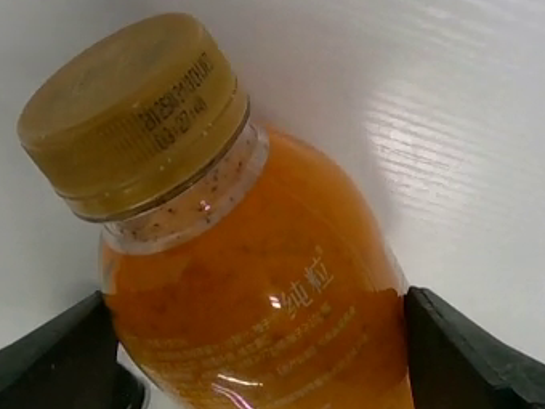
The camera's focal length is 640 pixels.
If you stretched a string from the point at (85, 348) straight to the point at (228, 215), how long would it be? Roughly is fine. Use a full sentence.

Going straight from the point at (85, 348) to the point at (228, 215) covers 4 centimetres.

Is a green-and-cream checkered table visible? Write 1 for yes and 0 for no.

0

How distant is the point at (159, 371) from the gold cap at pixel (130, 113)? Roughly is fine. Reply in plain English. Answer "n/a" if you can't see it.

Straight-line distance, the gold cap at pixel (130, 113) to the point at (159, 371): 6 centimetres.

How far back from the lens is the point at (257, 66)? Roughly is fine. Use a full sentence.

The point at (257, 66) appears at a camera distance of 17 centimetres.

